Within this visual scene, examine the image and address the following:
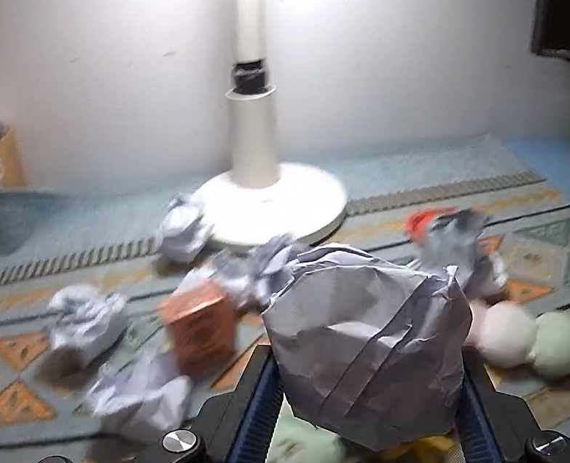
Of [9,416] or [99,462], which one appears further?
[9,416]

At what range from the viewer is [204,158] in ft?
1.677

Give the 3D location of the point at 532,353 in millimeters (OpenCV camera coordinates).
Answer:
(159, 81, 252)

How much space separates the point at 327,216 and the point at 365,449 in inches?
8.90

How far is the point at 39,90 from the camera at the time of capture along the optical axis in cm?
42.4

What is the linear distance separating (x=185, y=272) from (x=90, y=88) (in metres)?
0.235

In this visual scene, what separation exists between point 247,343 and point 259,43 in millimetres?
268

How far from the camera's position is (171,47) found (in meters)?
0.439

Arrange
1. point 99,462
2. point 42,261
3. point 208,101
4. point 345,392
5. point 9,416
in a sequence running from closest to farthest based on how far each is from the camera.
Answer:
point 345,392 → point 99,462 → point 9,416 → point 42,261 → point 208,101

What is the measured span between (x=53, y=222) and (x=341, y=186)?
0.319 meters

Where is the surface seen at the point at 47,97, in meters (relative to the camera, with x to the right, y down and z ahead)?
(-0.267, -0.145, 0.430)

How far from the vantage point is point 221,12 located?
431mm

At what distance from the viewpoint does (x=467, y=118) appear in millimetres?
555

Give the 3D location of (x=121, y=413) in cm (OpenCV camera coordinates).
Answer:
(-9.7, 10.1, 23.0)

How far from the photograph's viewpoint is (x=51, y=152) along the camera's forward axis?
0.460 meters

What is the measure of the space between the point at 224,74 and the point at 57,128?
0.651 feet

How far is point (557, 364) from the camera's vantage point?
241 mm

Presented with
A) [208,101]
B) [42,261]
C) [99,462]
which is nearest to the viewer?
[99,462]

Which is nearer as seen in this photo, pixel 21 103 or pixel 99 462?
pixel 99 462

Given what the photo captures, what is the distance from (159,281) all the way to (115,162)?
187mm

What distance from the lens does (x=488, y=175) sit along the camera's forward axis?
49.8 cm

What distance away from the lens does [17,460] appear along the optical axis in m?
0.230
